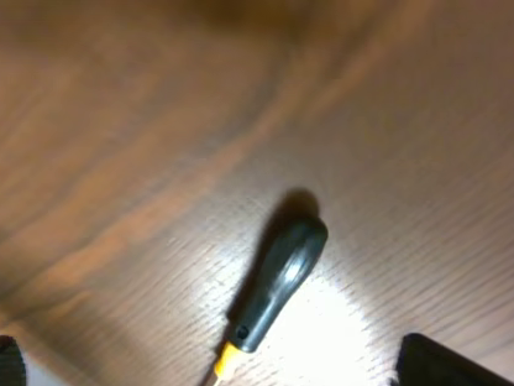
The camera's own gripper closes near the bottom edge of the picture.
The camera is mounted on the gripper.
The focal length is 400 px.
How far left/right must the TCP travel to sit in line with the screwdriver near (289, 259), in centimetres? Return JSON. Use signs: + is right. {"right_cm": 3.8}
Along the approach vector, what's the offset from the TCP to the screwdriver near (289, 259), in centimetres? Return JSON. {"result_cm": 8.2}
